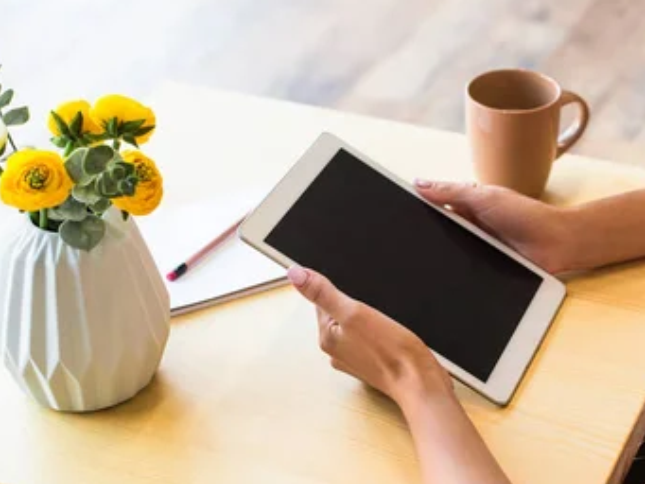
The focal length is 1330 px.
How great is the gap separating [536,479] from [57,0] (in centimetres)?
232

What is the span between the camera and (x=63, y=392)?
98 cm

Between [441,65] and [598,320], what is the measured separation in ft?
5.46

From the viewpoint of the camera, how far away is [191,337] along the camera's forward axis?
3.51ft

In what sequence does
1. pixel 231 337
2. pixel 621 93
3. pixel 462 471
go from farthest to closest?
pixel 621 93 → pixel 231 337 → pixel 462 471

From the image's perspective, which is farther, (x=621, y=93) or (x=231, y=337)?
(x=621, y=93)

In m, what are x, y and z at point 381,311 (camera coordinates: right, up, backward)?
(0.04, -0.05, -1.01)

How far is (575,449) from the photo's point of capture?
934 millimetres

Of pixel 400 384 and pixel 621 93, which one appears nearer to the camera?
pixel 400 384

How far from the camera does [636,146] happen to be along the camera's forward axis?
93.4 inches

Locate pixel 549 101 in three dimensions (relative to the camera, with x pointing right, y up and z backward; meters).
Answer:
(0.20, 0.13, -1.17)

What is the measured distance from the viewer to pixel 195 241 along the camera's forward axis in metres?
1.16

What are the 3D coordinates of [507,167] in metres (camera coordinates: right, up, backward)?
(0.16, 0.07, -1.16)

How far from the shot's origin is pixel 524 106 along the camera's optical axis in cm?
120

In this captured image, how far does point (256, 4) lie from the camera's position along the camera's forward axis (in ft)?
9.62

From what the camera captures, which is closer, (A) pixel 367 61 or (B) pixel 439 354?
(B) pixel 439 354

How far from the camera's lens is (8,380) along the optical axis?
1.04 m

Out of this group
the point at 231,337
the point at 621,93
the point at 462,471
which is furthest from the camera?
the point at 621,93

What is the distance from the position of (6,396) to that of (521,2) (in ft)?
6.67

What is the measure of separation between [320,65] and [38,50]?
60 centimetres

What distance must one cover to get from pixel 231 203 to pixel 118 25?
1771 millimetres

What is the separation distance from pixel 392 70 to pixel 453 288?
5.45 ft

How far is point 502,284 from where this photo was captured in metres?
1.07
